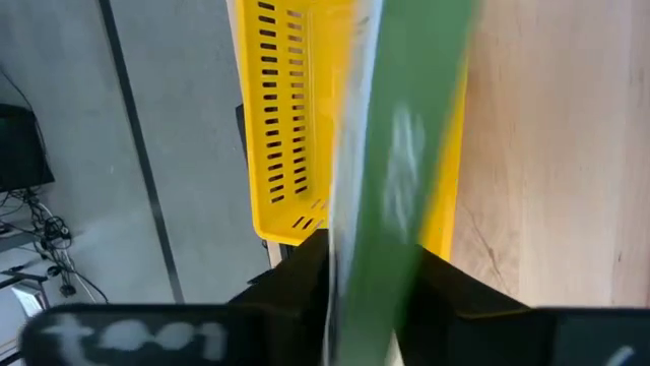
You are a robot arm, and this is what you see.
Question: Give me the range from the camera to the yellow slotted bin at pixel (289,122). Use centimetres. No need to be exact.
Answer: 21

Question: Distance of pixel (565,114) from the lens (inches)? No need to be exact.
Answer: 7

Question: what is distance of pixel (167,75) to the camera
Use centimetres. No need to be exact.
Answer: 142

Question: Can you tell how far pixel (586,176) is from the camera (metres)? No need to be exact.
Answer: 0.17

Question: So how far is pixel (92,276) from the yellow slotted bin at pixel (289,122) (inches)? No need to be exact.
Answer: 101

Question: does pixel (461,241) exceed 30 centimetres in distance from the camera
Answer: No

